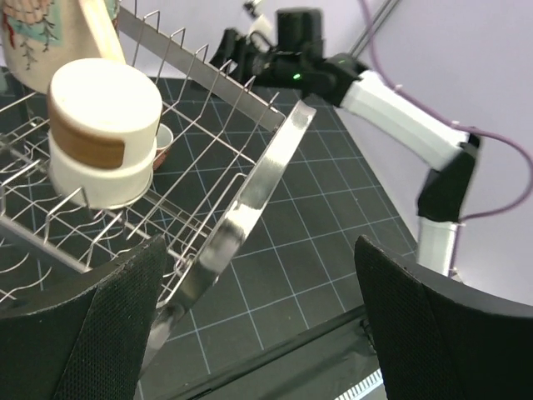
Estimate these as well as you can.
Q1. In reach or out of reach: with a 10 centimeters straight-line reach from the fingertips, is the handle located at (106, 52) within reach?
(1) Yes (2) No
A1. 2

Q2. State whether the mug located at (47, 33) appears to the left or right of the gripper in the photo.
(1) right (2) left
A2. 2

